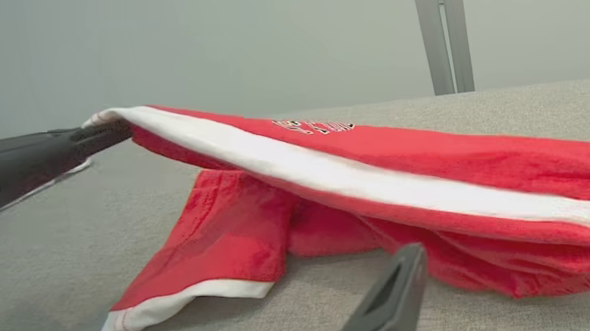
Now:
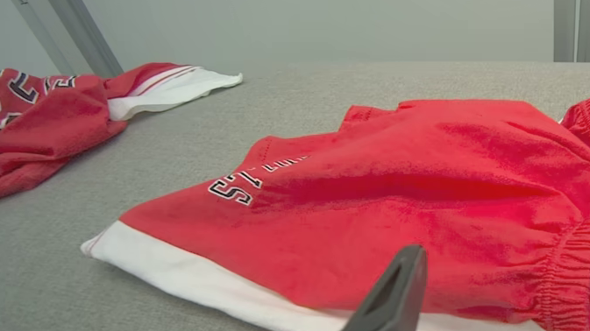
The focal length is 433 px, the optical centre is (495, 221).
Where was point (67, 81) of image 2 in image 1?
out of view
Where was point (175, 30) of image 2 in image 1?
[25, 107]
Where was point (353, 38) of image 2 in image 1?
[225, 92]
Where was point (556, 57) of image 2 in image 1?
[436, 86]
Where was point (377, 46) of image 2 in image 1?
[252, 97]
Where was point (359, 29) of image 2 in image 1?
[230, 82]
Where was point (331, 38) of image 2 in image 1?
[201, 94]
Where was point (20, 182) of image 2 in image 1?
out of view
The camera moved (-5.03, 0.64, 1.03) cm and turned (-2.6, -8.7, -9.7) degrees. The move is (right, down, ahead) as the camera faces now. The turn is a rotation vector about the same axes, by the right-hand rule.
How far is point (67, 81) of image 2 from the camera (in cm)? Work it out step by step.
In image 1: out of view, so can't triangulate
Depth ~ 38.6 cm
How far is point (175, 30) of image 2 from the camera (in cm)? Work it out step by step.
In image 1: (25, 107)
Lens distortion: too large to triangulate
Depth ~ 85.8 cm
